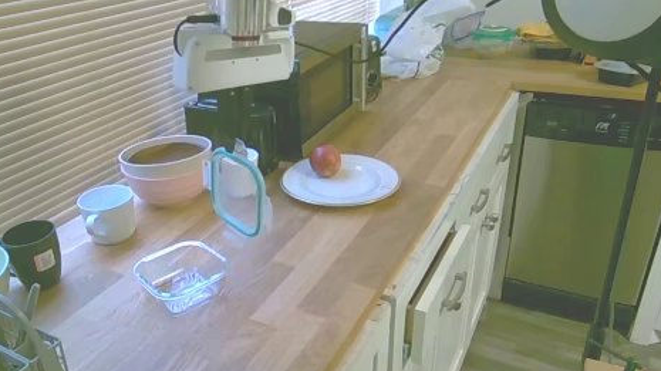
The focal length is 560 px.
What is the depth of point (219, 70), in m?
0.75
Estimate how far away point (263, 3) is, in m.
0.73
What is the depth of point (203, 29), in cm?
72.9
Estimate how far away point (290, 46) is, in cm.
82.2
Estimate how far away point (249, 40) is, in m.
0.75
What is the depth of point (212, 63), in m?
0.74
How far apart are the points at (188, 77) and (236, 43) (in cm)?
8.8
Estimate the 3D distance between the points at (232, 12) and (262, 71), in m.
0.11
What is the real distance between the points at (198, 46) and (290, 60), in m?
0.17
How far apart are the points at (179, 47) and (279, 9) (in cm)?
15.3
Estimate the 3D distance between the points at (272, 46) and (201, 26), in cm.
12.2
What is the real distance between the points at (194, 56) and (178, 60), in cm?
2.3
